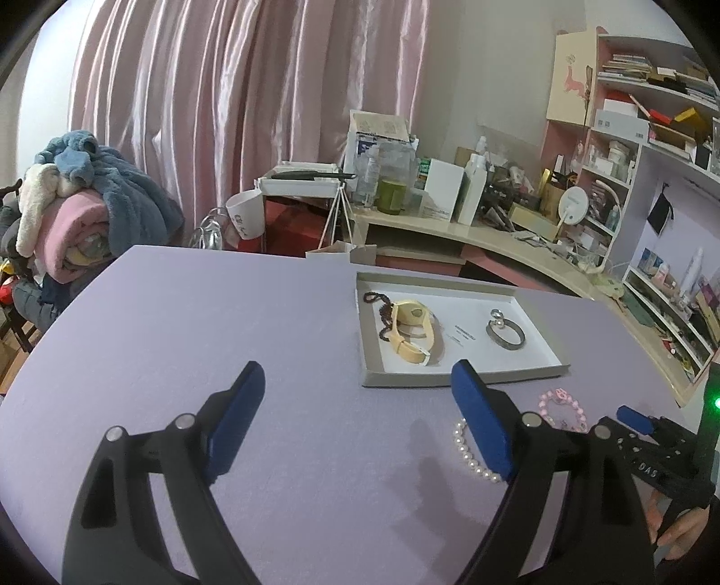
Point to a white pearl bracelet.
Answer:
[468, 452]

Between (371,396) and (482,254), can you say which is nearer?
(371,396)

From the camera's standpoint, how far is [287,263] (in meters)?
0.454

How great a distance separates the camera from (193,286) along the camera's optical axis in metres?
0.363

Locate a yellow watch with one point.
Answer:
(411, 332)

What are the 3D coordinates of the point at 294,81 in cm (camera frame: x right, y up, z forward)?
(-22.7, 75.5, 75.0)

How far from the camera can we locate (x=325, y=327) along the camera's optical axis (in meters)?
0.340

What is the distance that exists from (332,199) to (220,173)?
54.2 cm

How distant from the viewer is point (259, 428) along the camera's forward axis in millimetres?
214

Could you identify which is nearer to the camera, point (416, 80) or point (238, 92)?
point (238, 92)

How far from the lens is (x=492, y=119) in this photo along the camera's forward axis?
3.065 ft

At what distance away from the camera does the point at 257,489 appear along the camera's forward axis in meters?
0.166

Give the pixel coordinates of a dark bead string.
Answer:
(383, 315)

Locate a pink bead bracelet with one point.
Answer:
(563,407)

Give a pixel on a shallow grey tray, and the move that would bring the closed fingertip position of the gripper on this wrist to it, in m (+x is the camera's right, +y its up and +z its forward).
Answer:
(371, 374), offset (0.013, -0.042, 0.128)

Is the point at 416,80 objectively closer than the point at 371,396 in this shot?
No

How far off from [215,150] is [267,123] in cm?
22.4

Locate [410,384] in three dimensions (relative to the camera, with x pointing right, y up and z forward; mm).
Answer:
(53, -94, 272)

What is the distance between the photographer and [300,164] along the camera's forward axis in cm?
91.1

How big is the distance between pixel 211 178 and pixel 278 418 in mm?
1033

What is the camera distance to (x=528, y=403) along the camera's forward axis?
0.888 feet

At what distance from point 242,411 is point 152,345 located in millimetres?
270

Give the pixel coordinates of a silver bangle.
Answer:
(505, 334)
